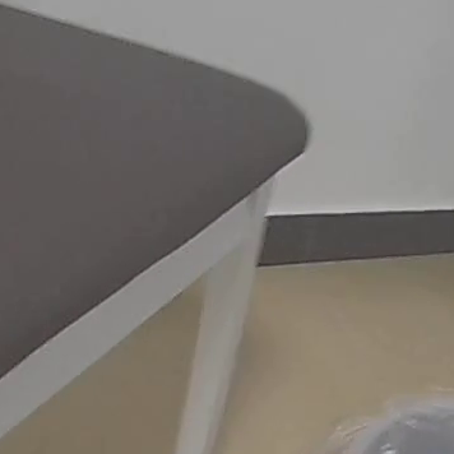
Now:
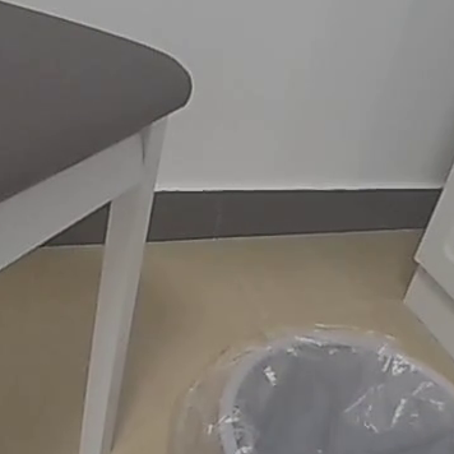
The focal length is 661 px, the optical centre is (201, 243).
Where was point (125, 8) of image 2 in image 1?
[212, 22]
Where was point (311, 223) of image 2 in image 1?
[406, 245]
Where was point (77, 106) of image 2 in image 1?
[183, 173]
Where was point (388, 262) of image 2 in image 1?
out of view
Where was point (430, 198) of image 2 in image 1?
out of view
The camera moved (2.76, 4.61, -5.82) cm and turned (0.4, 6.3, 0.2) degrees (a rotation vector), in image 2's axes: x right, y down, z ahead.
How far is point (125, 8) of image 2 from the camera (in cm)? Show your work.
In image 1: (212, 22)
Lens distortion: too large to triangulate
Estimated depth ≈ 84.0 cm
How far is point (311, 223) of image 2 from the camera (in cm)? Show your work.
In image 1: (406, 245)
Lens distortion: too large to triangulate
Estimated depth ≈ 117.6 cm
